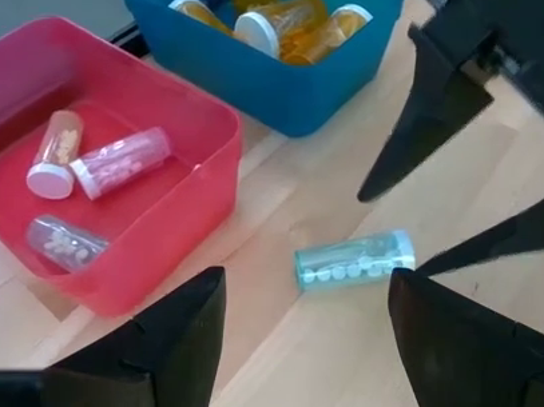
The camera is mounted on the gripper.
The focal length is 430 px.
| width across the pink bottle located at (107, 167) | 0.025 metres |
| the pink bottle located at (107, 167) actual length | 0.062 metres |
| the white cap located at (47, 179) width across | 0.029 metres |
